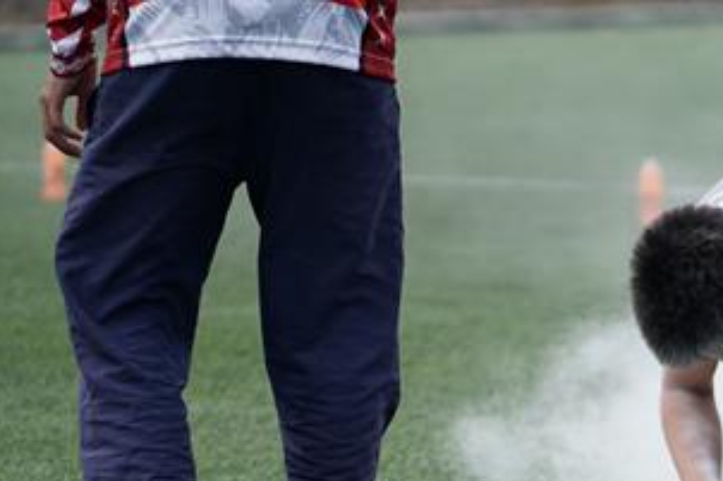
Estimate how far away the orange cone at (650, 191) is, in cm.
1979.9
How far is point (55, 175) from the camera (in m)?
20.985
